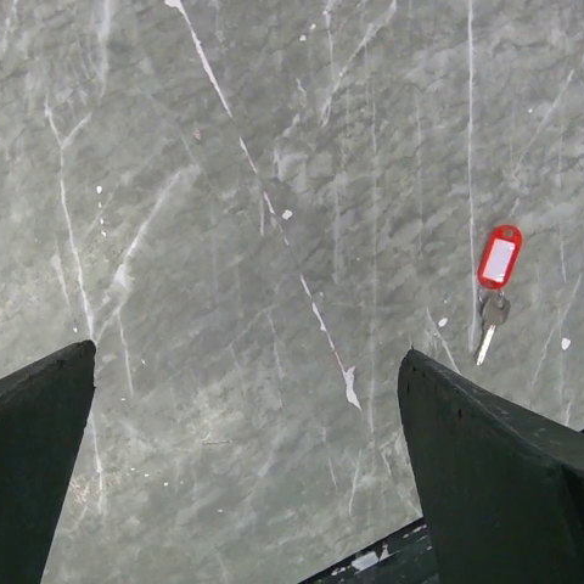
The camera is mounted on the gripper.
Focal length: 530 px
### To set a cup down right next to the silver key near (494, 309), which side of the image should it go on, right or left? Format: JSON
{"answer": "right"}

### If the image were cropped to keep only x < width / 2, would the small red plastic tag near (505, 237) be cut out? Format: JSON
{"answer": "yes"}

